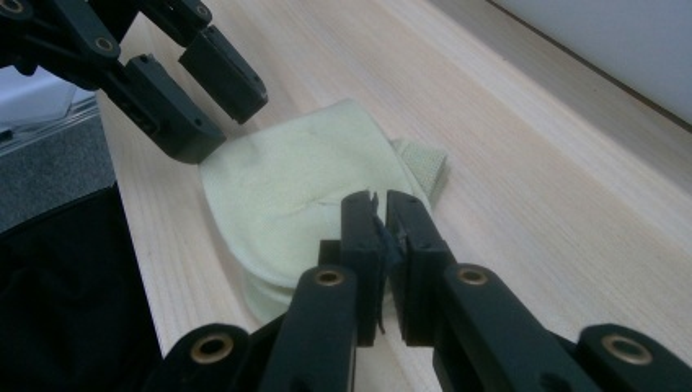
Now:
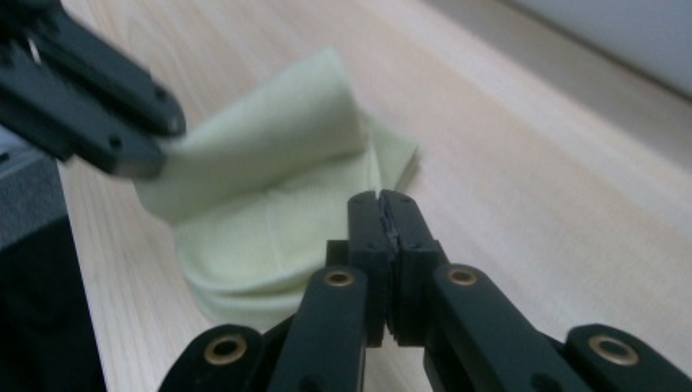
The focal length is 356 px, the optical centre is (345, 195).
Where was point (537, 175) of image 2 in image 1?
[561, 192]
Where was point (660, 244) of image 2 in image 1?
[669, 261]
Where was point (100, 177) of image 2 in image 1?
[151, 161]
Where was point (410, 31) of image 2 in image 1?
[446, 51]
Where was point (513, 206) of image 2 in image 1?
[538, 218]
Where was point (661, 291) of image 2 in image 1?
[670, 302]
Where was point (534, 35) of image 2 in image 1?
[560, 64]
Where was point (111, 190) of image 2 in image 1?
[162, 174]
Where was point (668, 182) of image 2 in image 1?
[678, 206]
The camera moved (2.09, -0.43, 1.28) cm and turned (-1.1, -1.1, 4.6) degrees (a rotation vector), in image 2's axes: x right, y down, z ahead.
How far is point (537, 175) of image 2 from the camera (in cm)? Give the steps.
Same point in image 1: (561, 192)
Lens distortion: small
Corrected for the turn = (561, 192) rotated by (1.1, 1.1, -4.6) degrees = (569, 167)
Disparity in x = 569 - 537 = 32 px
Pixels from centre = 569 - 345 = 224 px
Depth = (focal length × move right - pixels from centre × move ahead) / disparity = (356 × 2.09 - 224 × 1.28) / 32 = (744.04 - 286.72) / 32 = 457.32 / 32 = 14.3 cm
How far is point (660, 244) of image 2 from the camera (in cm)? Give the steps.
Same point in image 1: (669, 261)
Lens distortion: small
Corrected for the turn = (669, 261) rotated by (1.1, 1.1, -4.6) degrees = (685, 228)
Disparity in x = 685 - 660 = 25 px
Pixels from centre = 685 - 345 = 340 px
Depth = (focal length × move right - pixels from centre × move ahead) / disparity = (356 × 2.09 - 340 × 1.28) / 25 = (744.04 - 435.2) / 25 = 308.84 / 25 = 12.4 cm
